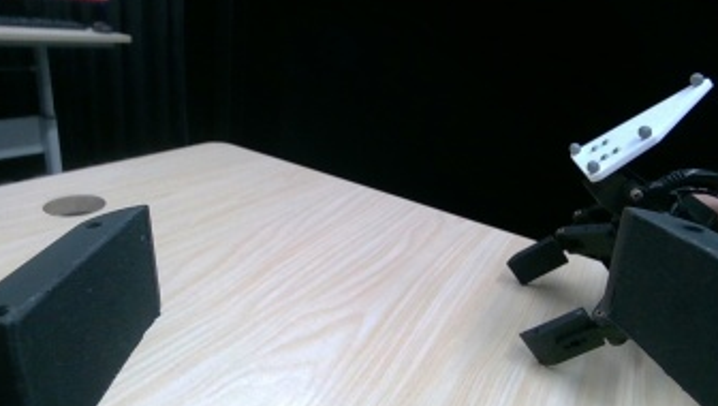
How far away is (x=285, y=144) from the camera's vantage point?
172.4cm

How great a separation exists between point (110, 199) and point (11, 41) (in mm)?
1291

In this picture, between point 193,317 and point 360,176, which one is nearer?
point 193,317

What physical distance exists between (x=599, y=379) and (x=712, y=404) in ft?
0.776

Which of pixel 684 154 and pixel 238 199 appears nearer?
pixel 238 199

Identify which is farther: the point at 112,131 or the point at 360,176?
the point at 112,131

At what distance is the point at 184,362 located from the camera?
24.9 cm

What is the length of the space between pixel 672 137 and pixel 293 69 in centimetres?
113.0

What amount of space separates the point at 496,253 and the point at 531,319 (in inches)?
3.86

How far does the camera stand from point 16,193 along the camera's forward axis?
16.24 inches

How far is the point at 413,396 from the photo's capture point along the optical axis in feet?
0.823

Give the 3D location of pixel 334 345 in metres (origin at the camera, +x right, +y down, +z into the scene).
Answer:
(-0.015, 0.085, 0.279)

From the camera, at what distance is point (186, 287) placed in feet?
1.026

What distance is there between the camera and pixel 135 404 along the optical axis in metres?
0.220

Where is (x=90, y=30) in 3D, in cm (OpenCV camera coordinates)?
(-97.1, -62.2, 161.0)

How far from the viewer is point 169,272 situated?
0.326m

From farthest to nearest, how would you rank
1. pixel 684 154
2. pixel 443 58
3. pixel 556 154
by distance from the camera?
pixel 443 58 → pixel 556 154 → pixel 684 154

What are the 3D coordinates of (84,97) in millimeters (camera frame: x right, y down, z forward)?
(-1344, -517, 2188)

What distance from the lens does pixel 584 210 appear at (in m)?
0.363

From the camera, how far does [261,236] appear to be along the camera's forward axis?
394 mm

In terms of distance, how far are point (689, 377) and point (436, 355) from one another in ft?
0.708

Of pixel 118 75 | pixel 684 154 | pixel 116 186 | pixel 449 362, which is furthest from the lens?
pixel 118 75

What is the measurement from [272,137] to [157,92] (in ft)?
3.737
